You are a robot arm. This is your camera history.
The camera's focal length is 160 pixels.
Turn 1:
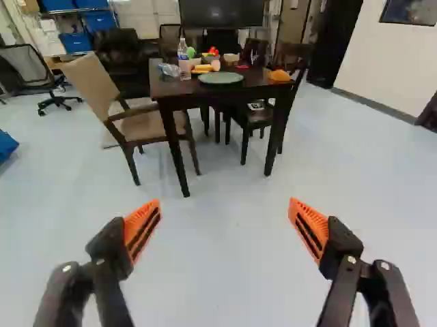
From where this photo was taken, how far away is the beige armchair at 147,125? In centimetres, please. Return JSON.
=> {"answer_cm": 111.5}
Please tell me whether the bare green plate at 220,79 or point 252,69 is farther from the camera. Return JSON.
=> {"answer": "point 252,69"}
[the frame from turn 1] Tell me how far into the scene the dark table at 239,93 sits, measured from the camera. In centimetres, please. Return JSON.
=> {"answer_cm": 81.9}
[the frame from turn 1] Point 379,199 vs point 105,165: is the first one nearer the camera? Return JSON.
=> {"answer": true}
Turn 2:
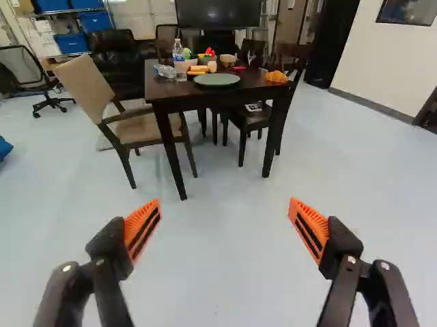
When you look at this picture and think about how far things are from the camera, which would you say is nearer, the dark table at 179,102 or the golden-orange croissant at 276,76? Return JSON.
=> {"answer": "dark table"}
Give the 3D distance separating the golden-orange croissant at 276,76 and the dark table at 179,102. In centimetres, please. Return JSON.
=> {"answer_cm": 54.0}
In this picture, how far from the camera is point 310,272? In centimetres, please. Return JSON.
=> {"answer_cm": 80.8}
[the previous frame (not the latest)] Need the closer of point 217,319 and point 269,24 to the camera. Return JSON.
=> {"answer": "point 217,319"}
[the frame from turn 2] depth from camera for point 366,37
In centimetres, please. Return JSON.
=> {"answer_cm": 239.2}
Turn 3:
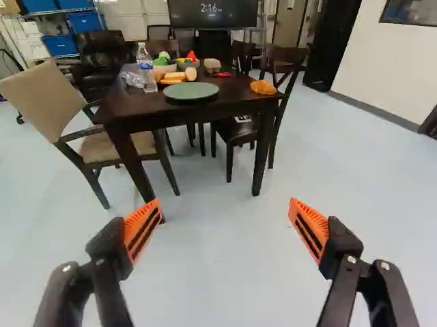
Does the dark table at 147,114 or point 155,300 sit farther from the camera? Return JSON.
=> {"answer": "point 155,300"}
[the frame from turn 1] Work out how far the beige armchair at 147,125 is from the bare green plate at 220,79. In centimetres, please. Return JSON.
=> {"answer_cm": 58.6}
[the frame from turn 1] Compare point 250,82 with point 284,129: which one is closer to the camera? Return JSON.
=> {"answer": "point 250,82"}
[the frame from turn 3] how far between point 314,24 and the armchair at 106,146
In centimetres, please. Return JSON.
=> {"answer_cm": 616.0}
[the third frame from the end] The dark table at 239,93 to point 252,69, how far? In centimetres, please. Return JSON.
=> {"answer_cm": 44.9}
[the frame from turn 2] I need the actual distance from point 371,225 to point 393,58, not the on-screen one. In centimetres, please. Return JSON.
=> {"answer_cm": 266.2}
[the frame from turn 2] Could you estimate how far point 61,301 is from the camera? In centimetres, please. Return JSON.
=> {"answer_cm": 8.2}
